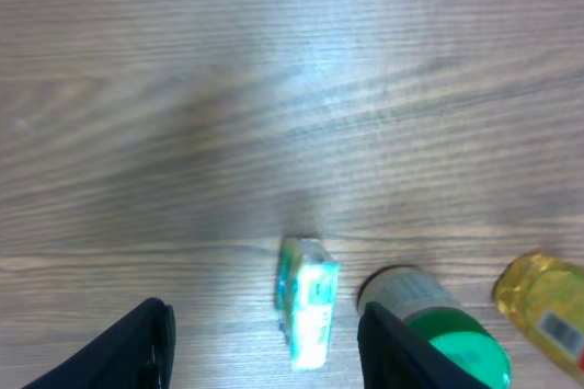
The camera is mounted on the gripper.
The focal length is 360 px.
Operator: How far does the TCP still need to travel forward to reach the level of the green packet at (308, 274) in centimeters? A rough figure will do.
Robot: 11
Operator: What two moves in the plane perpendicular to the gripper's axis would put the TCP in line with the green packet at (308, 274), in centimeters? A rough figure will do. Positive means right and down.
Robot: (3, 7)
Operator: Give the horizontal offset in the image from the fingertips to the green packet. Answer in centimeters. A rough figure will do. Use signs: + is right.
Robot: 3
